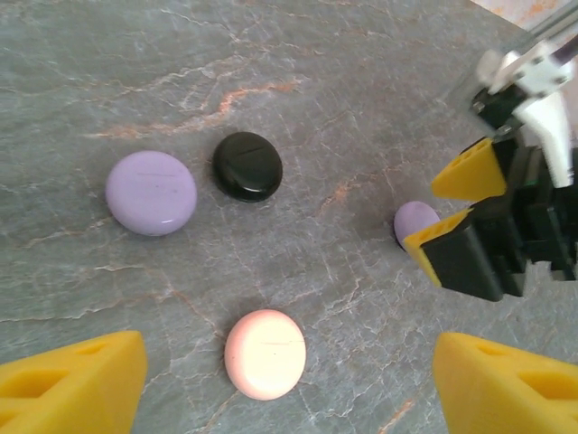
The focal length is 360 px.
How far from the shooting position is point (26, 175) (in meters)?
0.185

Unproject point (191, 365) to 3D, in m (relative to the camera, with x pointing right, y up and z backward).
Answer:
(-0.052, -0.082, -0.196)

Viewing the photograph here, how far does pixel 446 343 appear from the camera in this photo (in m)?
0.085

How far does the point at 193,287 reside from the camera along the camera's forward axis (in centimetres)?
21.0

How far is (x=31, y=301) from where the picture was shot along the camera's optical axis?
17.0 centimetres

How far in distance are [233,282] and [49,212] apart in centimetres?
10.8

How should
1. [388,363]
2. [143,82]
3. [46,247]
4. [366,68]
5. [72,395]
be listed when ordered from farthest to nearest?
[366,68] → [388,363] → [143,82] → [46,247] → [72,395]

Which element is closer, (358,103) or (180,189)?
(180,189)

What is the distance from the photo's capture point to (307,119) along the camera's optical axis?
0.981 ft

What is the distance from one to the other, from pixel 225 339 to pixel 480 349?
16.0 cm

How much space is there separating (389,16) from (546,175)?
1.017 ft

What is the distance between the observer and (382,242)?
11.75 inches

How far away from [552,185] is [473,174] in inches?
3.49

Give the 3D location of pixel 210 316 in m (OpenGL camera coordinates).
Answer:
(-0.044, -0.058, -0.210)

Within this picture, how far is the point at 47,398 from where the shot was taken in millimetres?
62

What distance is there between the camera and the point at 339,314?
0.255 m

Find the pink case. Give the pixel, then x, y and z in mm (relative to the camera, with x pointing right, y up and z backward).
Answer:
[265,353], at (-11, -76, -199)

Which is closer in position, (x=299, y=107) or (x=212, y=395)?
(x=212, y=395)
